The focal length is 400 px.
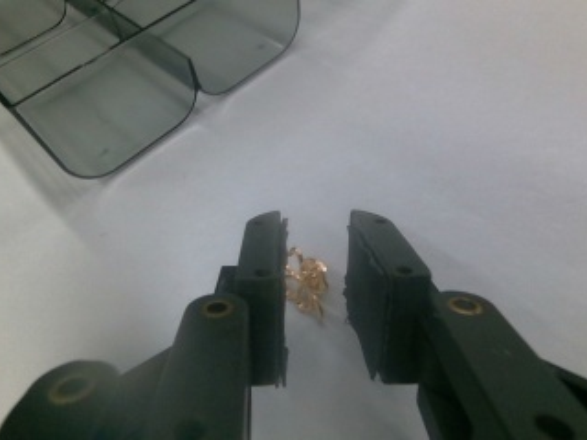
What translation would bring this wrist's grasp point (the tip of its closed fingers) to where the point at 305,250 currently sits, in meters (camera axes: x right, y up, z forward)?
(-0.001, -0.004, 0.019)

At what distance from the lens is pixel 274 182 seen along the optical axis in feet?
0.484

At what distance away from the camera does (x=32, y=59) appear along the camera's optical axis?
200mm

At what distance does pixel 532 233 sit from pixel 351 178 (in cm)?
6.1

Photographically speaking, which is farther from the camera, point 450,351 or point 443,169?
point 443,169

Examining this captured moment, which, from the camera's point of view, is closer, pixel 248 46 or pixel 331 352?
pixel 331 352

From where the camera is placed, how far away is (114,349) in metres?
0.118

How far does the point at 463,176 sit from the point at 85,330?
0.136 metres

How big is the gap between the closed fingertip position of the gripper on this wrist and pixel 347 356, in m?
0.034

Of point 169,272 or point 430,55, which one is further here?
point 430,55

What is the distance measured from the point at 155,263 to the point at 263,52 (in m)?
0.112

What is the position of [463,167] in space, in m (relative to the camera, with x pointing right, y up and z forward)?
(0.061, 0.019, 0.145)

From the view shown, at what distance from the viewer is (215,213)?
0.466ft

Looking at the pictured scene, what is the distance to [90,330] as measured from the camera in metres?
0.122

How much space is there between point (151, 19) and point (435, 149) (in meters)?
0.165

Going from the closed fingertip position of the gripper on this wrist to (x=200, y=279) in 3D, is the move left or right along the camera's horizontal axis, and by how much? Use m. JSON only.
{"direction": "left", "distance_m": 0.035}

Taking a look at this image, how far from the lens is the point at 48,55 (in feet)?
0.658

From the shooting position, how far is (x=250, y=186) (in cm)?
14.7

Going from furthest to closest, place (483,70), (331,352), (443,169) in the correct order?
(483,70), (443,169), (331,352)

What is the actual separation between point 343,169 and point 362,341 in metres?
0.076

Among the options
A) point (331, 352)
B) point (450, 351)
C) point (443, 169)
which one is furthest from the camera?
point (443, 169)

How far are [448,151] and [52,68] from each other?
19.0 centimetres

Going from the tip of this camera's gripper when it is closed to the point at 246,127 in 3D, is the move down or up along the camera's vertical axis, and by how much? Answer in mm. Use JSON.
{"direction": "up", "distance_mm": 45}

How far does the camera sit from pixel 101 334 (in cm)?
12.1

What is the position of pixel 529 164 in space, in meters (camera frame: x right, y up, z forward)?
(0.084, 0.020, 0.144)

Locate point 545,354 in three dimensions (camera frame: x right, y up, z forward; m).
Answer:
(0.068, -0.036, 0.110)

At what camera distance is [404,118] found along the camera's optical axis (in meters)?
0.160
